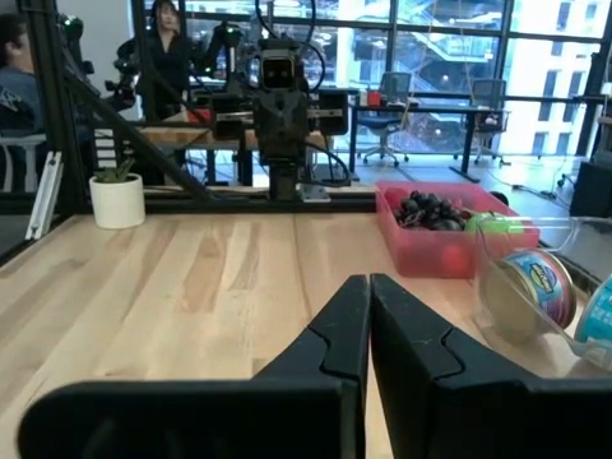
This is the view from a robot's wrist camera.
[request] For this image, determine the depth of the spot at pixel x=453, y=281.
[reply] 522 mm.
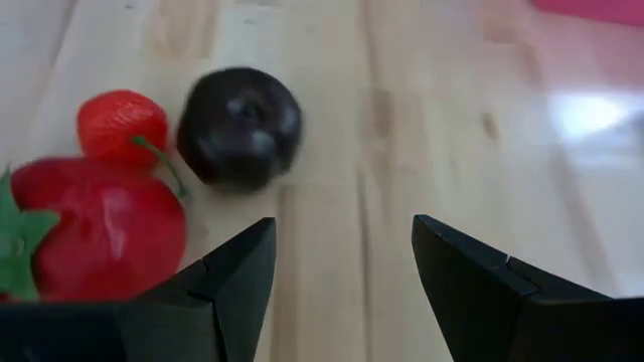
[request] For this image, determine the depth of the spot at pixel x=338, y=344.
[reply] 149 mm.
